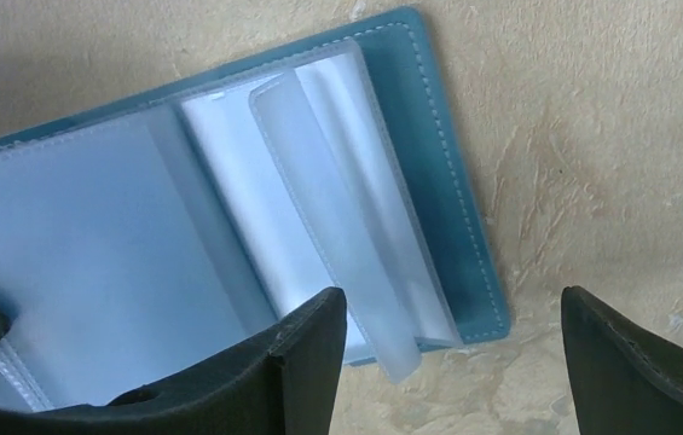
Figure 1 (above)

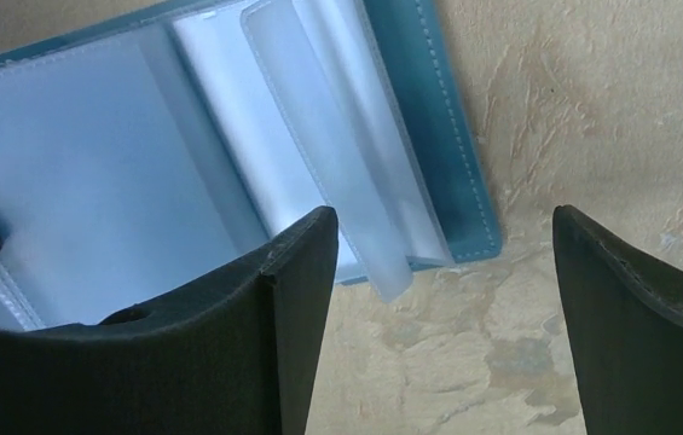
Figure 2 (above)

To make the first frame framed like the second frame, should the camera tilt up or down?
down
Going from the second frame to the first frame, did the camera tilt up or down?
up
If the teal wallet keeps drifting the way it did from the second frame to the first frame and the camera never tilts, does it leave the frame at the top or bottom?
bottom
